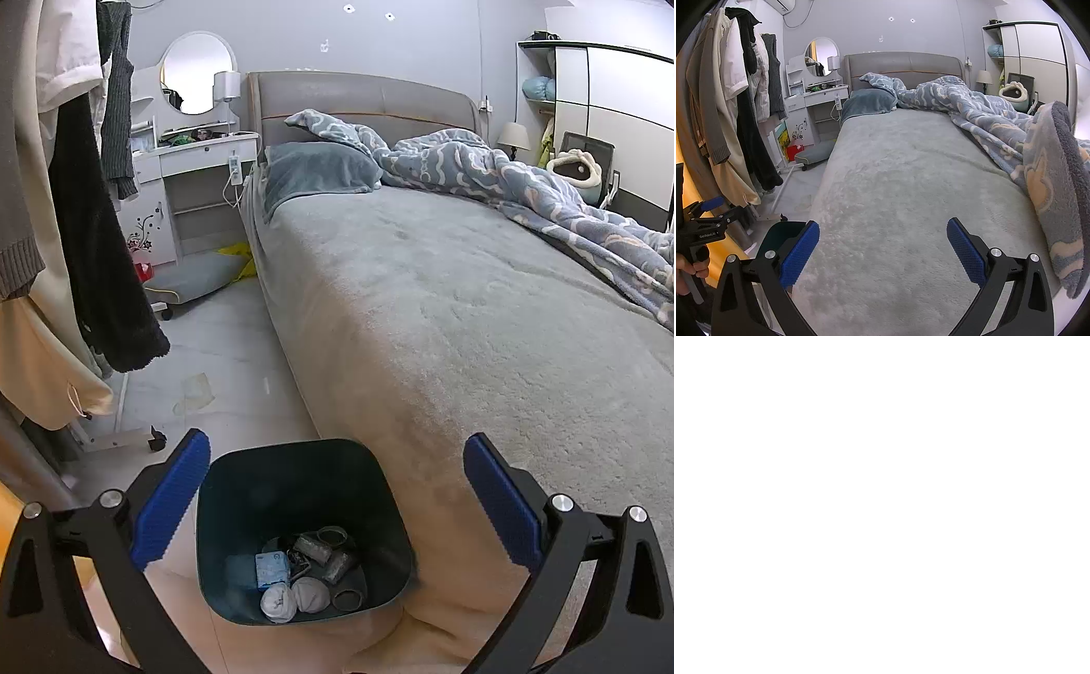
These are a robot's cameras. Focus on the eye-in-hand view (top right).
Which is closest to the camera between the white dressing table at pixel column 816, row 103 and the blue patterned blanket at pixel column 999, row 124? The blue patterned blanket is the nearer one.
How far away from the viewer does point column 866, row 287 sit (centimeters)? It's about 14.6 cm away.
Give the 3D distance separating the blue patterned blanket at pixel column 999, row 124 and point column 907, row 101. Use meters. Around 0.810 m.
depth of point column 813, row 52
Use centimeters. It's roughly 137.3 cm from the lens.
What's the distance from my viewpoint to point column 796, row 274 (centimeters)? Depth: 6.4 cm.
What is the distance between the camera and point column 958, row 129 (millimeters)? The camera is 625 mm from point column 958, row 129.
